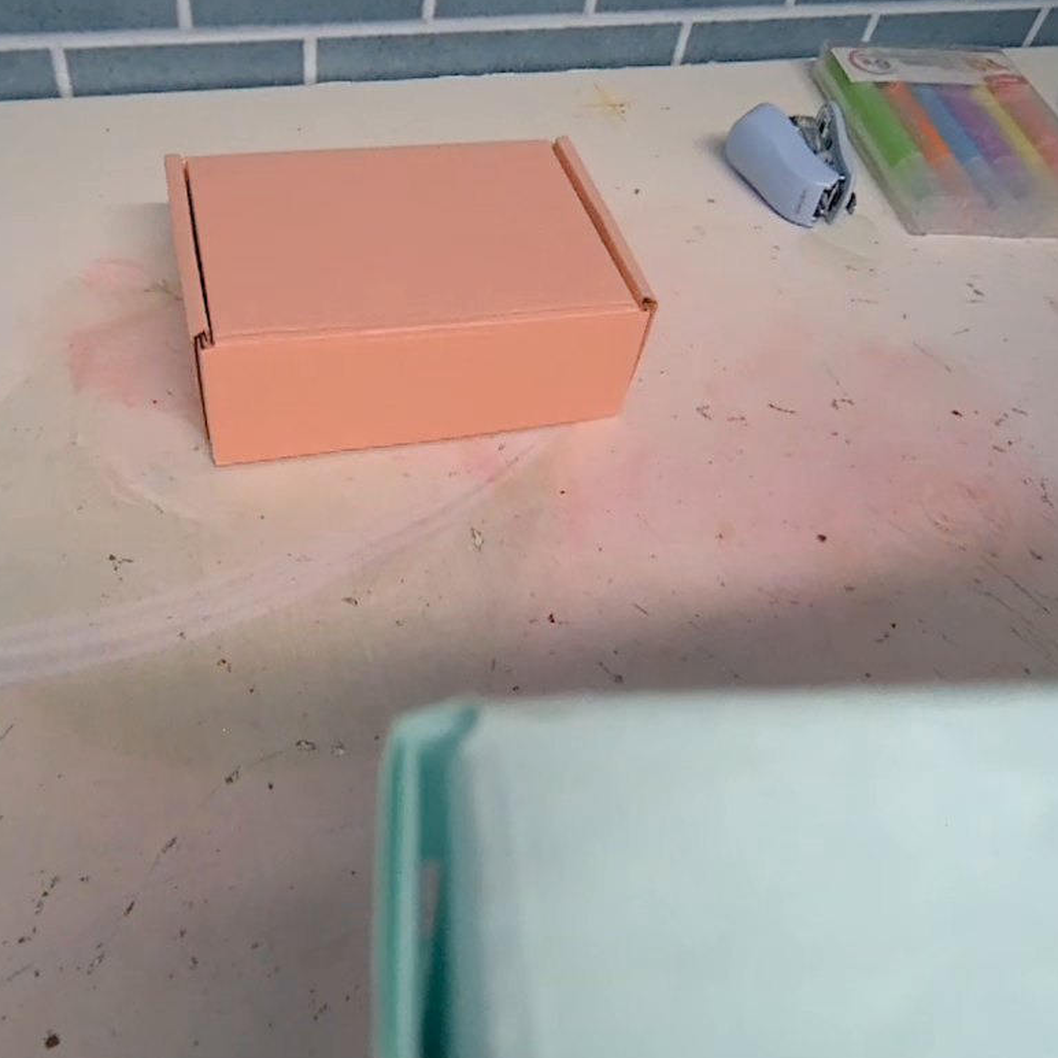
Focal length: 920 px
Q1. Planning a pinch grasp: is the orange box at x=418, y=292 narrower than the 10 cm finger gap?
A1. No.

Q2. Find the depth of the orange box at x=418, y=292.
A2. About 302 mm.

